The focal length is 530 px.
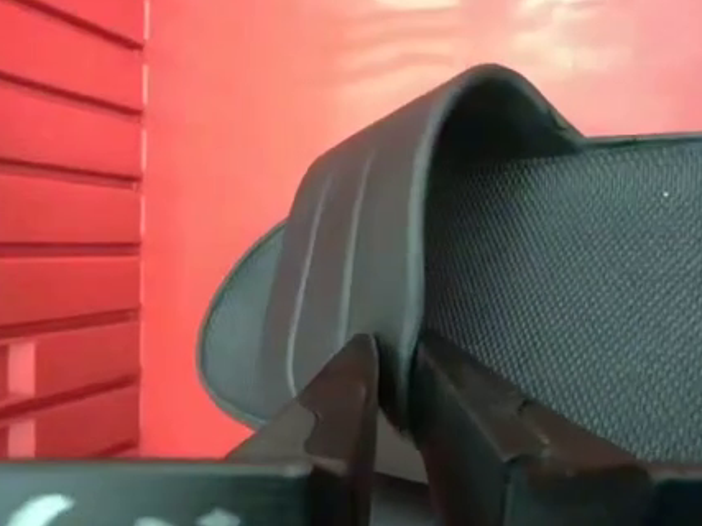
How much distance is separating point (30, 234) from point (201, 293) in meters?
0.07

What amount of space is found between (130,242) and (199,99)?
76mm

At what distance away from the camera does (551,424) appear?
6.6 centimetres

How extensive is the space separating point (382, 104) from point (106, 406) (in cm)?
18.6

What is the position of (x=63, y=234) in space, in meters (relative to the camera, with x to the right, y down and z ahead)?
(-0.123, -0.012, 0.227)

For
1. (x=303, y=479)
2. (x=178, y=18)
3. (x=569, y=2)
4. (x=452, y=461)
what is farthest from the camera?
(x=178, y=18)

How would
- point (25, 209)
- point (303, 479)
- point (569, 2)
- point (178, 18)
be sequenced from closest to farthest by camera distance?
1. point (303, 479)
2. point (569, 2)
3. point (25, 209)
4. point (178, 18)

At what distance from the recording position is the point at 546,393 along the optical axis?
14.6 cm

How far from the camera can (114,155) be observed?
24.7 cm

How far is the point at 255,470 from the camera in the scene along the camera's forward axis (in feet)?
0.12

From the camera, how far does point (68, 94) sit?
0.23m

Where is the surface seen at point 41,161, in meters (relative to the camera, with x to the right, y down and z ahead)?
(-0.127, -0.041, 0.217)

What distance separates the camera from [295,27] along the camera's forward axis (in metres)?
0.23

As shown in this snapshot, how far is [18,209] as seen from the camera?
210 millimetres

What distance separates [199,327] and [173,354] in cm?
3.2

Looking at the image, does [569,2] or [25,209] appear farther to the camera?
[25,209]

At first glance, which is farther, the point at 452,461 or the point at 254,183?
the point at 254,183

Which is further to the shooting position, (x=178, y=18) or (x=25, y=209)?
(x=178, y=18)

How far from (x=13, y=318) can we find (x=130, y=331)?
0.06 meters

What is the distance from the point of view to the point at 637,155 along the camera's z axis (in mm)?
161

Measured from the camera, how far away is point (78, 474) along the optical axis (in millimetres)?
35

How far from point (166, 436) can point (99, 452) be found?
0.03m

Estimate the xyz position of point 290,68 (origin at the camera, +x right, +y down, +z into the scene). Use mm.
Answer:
(-26, -83, 227)
